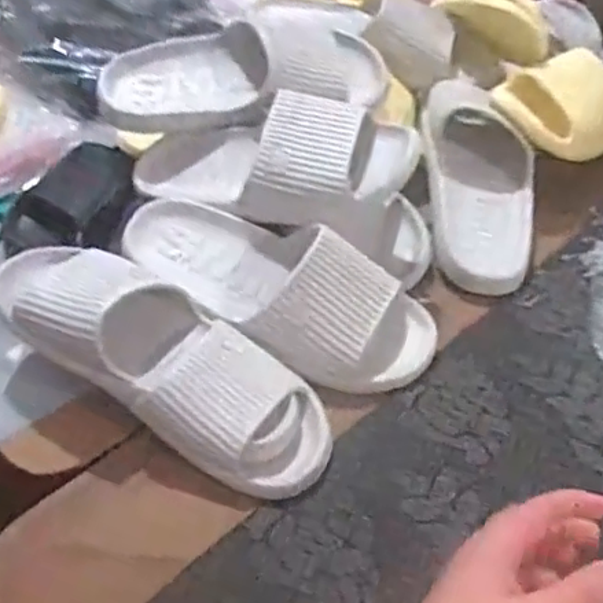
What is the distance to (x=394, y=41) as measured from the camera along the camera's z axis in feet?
2.720

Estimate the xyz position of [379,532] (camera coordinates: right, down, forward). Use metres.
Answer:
(0.055, 0.162, 0.544)

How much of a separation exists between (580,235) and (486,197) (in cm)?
10.7

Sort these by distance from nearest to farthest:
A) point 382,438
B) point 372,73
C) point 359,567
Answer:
point 359,567 → point 382,438 → point 372,73

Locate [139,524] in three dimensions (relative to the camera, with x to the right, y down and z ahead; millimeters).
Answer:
(-114, 156, 546)

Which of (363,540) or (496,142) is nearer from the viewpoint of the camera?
(363,540)

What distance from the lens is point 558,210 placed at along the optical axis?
83.0 centimetres

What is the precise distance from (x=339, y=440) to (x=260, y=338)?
0.103 metres

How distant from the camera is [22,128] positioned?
0.877 metres

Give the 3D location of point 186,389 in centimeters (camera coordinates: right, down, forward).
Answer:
(-8.2, 6.3, 56.3)

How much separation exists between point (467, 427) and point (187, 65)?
434 mm

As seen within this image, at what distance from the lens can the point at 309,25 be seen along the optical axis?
2.576 ft

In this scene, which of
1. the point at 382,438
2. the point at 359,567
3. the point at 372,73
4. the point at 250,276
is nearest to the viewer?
the point at 359,567

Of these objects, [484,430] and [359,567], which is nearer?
[359,567]

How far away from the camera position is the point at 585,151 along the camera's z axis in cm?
81.7

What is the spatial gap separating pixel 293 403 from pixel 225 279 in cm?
13.6

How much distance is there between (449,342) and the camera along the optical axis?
68.0 centimetres

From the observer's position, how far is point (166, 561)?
1.728 ft

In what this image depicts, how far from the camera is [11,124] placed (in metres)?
0.878

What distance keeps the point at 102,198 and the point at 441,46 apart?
38.3 centimetres

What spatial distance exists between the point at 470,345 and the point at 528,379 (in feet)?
0.186

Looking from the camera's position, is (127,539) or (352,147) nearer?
(127,539)

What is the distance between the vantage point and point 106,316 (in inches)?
21.74
